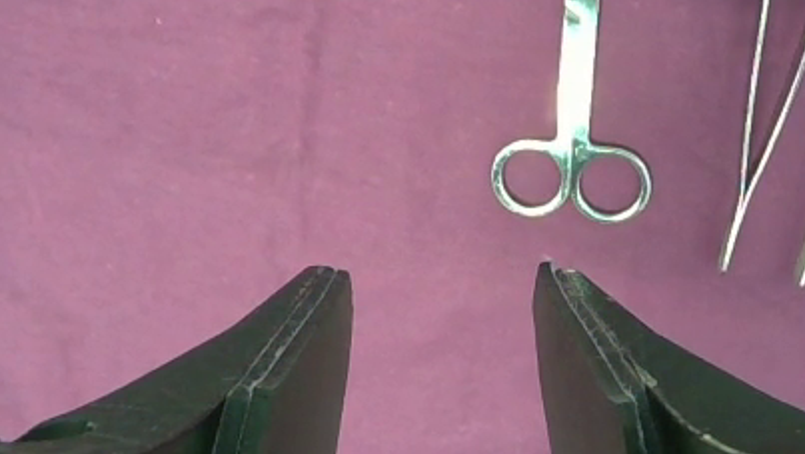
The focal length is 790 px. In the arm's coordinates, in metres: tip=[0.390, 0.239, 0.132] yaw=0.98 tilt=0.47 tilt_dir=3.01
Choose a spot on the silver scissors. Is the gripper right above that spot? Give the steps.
Silver scissors: pixel (570, 147)
Where the gripper would land: (515, 77)
Error right in the image ~ 0.019 m
Error up in the image ~ -0.022 m
Image right, in the arm's axes = (cos(yaw), sin(yaw)) = (cos(0.98), sin(0.98)) = (0.557, 0.830)
Image up, in the arm's axes = (-sin(yaw), cos(yaw)) = (-0.830, 0.557)
Move = error right * image right + error up * image up = 0.019 * (0.557, 0.830) + (-0.022) * (-0.830, 0.557) = (0.029, 0.004) m
Goal = tip + move = (0.390, 0.239) + (0.029, 0.004) = (0.419, 0.243) m
Length of the move = sqrt(0.029**2 + 0.004**2) = 0.029 m
Lined up (within 0.02 m)? 0.029 >= 0.02, so no
